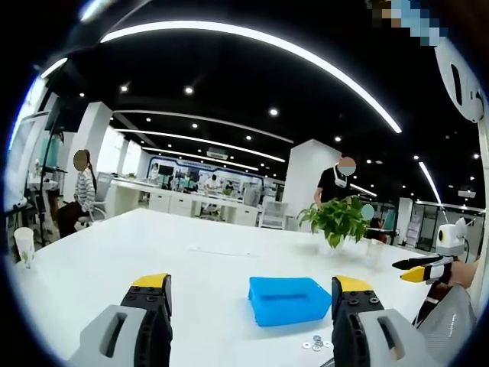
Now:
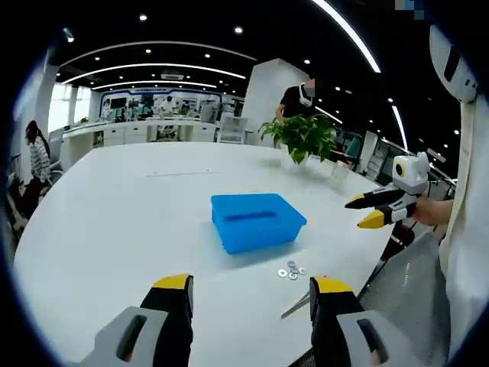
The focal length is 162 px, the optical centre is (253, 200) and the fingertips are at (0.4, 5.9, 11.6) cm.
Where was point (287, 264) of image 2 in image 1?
[313, 338]
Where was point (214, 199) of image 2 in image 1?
[252, 280]
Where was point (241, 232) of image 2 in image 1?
[275, 309]
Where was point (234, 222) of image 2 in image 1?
[269, 301]
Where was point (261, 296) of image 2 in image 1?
[284, 362]
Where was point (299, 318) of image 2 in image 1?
out of view
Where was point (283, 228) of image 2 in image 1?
[313, 307]
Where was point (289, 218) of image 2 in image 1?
[319, 299]
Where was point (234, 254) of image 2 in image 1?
[266, 327]
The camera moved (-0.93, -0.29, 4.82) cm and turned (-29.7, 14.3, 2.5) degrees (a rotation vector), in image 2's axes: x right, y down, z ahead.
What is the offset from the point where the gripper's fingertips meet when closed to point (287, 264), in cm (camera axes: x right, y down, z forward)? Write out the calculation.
Same point in image 1: (313, 338)
Lens distortion: too large to triangulate
Estimated depth ≈ 27.1 cm
Right of the camera ≈ 6.1 cm
Down from the camera ≈ 11.5 cm
Offset = (right, down, depth) − fingertips = (6.1, 11.5, 27.1) − (0.4, 5.9, 11.6) = (5.7, 5.6, 15.5) cm
Between the fingers? no
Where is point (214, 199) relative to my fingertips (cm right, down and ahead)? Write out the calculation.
Same point in image 1: (252, 280)
Lens distortion: small
With the camera's turn undone = (252, 280) rotated by (29.7, -14.3, -2.5) degrees = (214, 192)
Disparity in y = 192 − 199 = -7 px, too small to triangulate
Estimated depth ≈ 31.8 cm
Right of the camera ≈ -7.9 cm
Down from the camera ≈ 0.0 cm
Offset = (right, down, depth) − fingertips = (-7.9, 0.0, 31.8) − (0.4, 5.9, 11.6) = (-8.3, -5.9, 20.2) cm
Between the fingers? no
